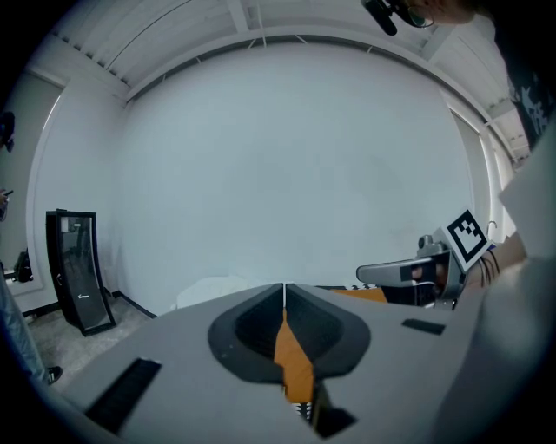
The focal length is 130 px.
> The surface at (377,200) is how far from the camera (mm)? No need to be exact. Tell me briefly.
Around 593 millimetres.
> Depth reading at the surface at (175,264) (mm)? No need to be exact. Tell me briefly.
721 millimetres.
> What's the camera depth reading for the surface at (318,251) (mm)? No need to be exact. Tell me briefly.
Estimated at 631 millimetres.
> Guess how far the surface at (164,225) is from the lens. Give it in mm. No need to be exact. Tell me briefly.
Approximately 725 millimetres.
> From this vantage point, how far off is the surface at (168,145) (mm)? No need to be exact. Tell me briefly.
Somewhere near 719 millimetres.
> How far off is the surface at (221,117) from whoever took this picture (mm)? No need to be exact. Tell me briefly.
Estimated at 679 millimetres.
